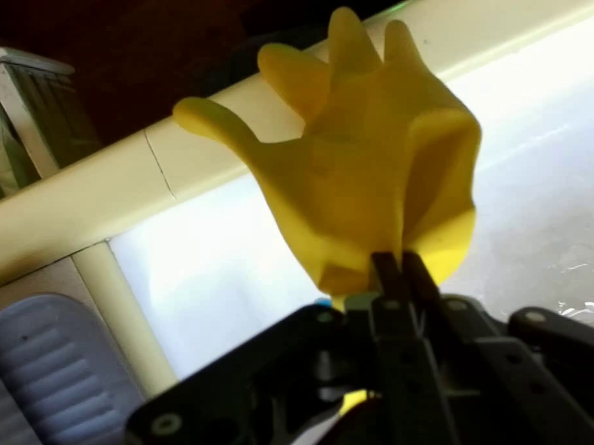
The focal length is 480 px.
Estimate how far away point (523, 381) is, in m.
0.090
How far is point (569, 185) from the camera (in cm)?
46.5
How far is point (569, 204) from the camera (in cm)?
47.0
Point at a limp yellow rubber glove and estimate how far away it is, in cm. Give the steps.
Pixel: (365, 183)
Endpoints: (275, 217), (447, 89)
Size in the image = √((447 - 275)² + (217 - 89)²) = 214 px
Physical size ≈ 8.1 cm
Distance from the camera = focal length · physical size / size in the image = 480 · 8.1 / 214 = 18.2 cm
